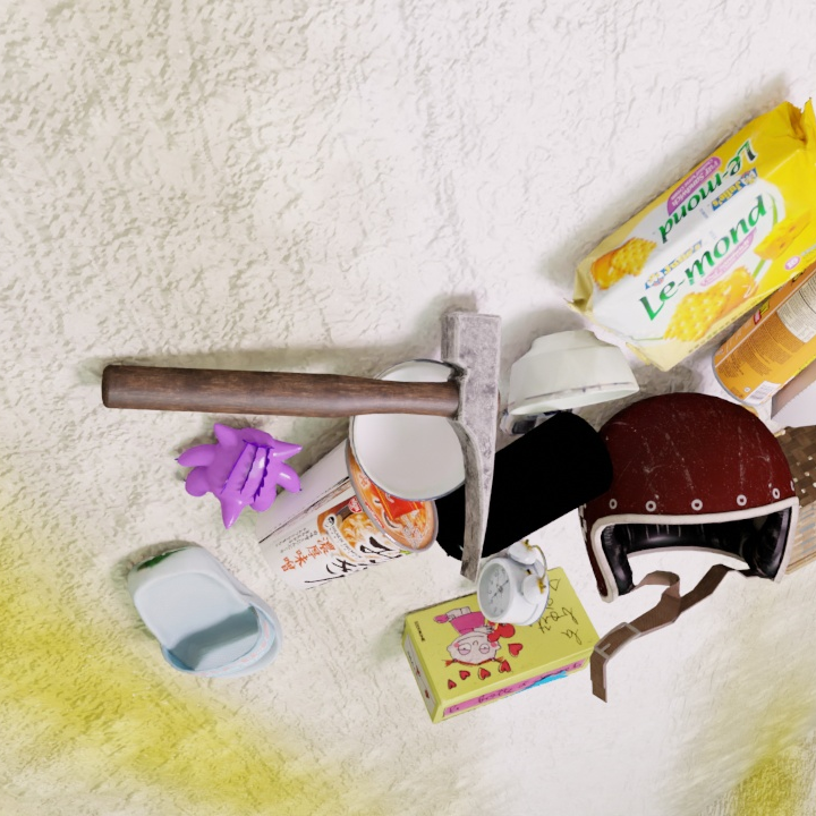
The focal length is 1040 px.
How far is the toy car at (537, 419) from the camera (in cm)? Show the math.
Opposite edges: (504, 413), (573, 412)
Actual span across the view ≈ 6.7 cm
Span in pixels = √((573 - 504)² + (413 - 412)²) = 69 px
Depth = focal length × actual span / span in pixels = 1040 × 6.7 / 69 = 101.0 cm
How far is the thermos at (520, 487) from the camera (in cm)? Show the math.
Opposite edges: (438, 544), (601, 438)
Actual span across the view ≈ 19.0 cm
Span in pixels = √((601 - 438)² + (544 - 438)²) = 194 px
Depth = focal length × actual span / span in pixels = 1040 × 19.0 / 194 = 101.9 cm
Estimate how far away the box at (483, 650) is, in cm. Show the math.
Opposite edges: (412, 671), (584, 608)
Actual span across the view ≈ 22.7 cm
Span in pixels = √((584 - 412)² + (671 - 608)²) = 183 px
Depth = focal length × actual span / span in pixels = 1040 × 22.7 / 183 = 129.0 cm
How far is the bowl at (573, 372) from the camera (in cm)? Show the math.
Opposite edges: (507, 405), (636, 379)
Actual span across the view ≈ 11.7 cm
Span in pixels = √((636 - 507)² + (405 - 379)²) = 132 px
Depth = focal length × actual span / span in pixels = 1040 × 11.7 / 132 = 92.2 cm
